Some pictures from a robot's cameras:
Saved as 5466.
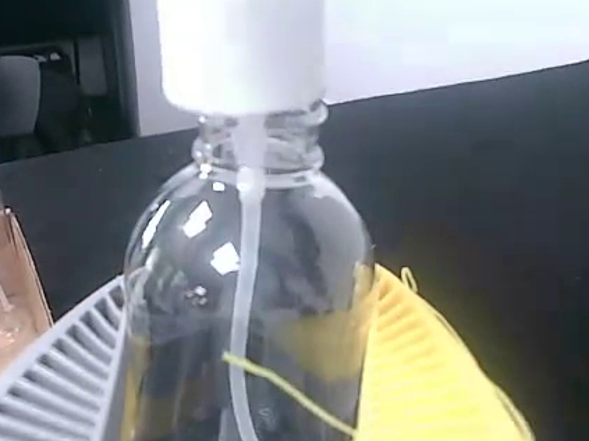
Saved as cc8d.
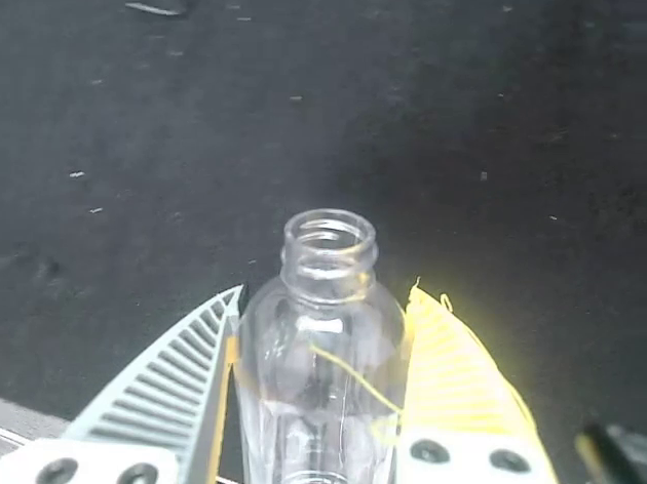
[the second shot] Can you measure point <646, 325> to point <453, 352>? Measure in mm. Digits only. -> 129
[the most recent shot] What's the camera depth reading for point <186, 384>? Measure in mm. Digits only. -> 93
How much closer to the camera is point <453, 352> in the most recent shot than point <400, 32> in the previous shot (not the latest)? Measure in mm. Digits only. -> 898
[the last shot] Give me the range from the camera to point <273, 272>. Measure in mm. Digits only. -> 180
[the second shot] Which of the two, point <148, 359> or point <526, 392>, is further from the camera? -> point <526, 392>
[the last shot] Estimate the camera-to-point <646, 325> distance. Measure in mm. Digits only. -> 189
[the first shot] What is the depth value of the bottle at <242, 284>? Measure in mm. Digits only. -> 95
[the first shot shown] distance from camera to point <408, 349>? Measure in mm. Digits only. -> 103
